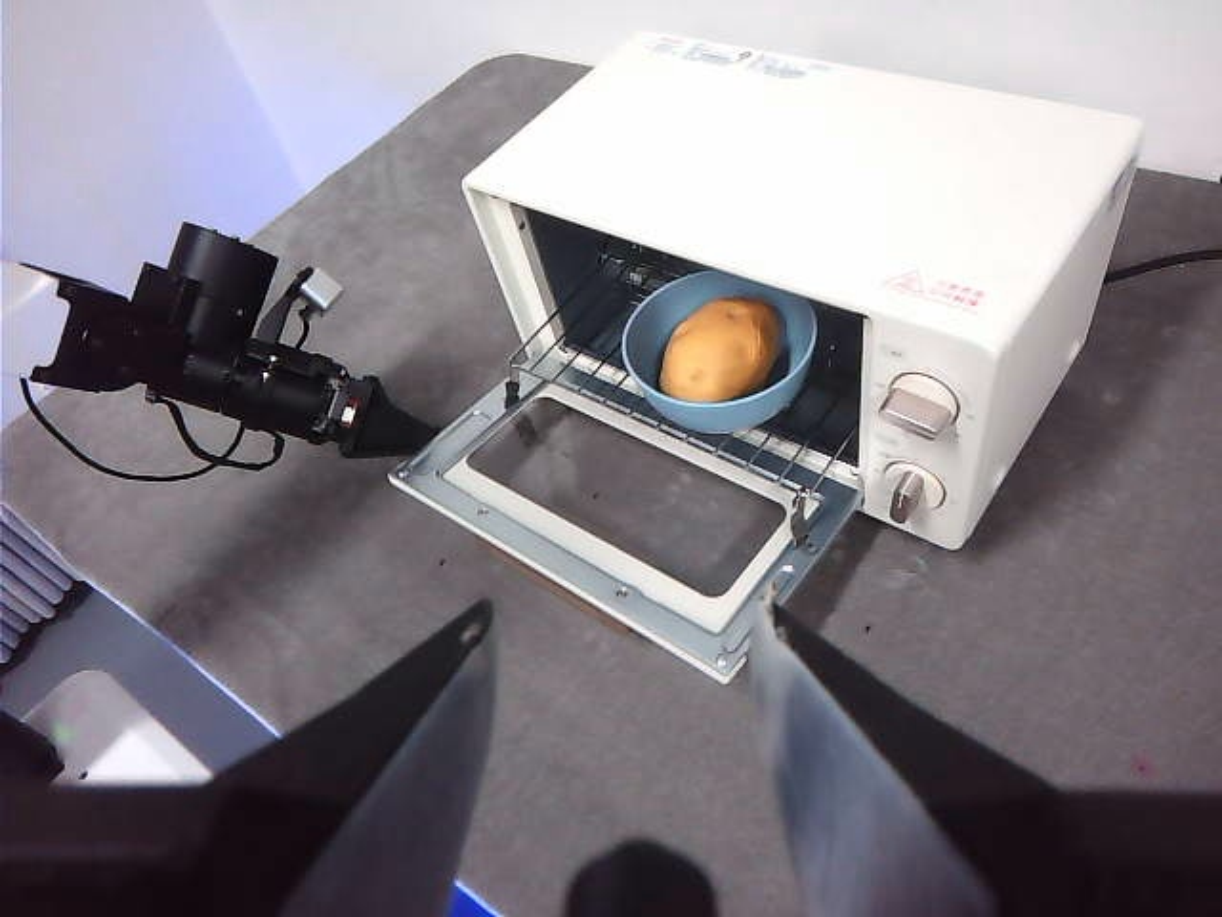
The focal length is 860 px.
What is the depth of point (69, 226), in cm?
130.3
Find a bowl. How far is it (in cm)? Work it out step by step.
Pixel: (653, 342)
Edges: (625, 325), (803, 382)
Apparent size = sqrt((803 - 625)**2 + (382 - 325)**2) = 187 px
True size ~ 11.7 cm
Depth = focal length * true size / apparent size = 860 * 11.7 / 187 = 53.8 cm
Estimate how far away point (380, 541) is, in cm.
64.8
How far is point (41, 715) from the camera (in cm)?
59.8
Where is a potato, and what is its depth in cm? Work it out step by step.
Pixel: (724, 348)
Edges: (667, 345), (777, 353)
Apparent size = sqrt((777 - 667)**2 + (353 - 345)**2) = 110 px
True size ~ 6.8 cm
Depth = focal length * true size / apparent size = 860 * 6.8 / 110 = 53.2 cm
